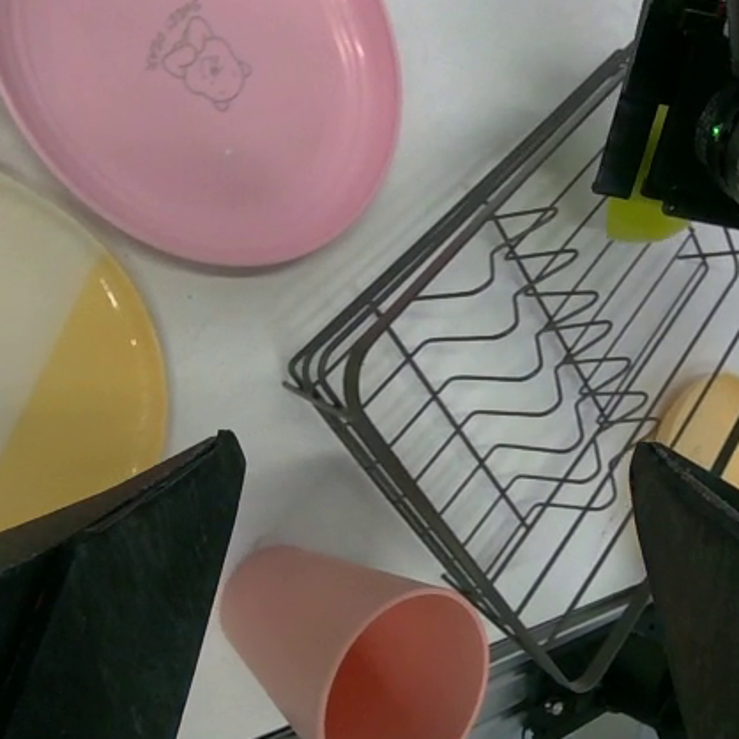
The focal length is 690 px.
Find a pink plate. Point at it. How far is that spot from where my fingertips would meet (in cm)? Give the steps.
Where the fingertips would meet: pixel (434, 453), depth ≈ 14.9 cm
Pink plate: pixel (207, 87), depth ≈ 33.9 cm
Ahead = object depth - fingertip depth = 33.9 - 14.9 = 19.0 cm
Right of the fingertips ≈ -12.0 cm
Down from the fingertips ≈ -15.8 cm
Straight-line distance = √(ahead² + right² + down²) = √(19.0² + (-12.0)² + (-15.8)²) = 27.5 cm
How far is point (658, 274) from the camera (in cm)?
60.2
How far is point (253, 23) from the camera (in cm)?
35.2
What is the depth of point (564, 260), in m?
0.521
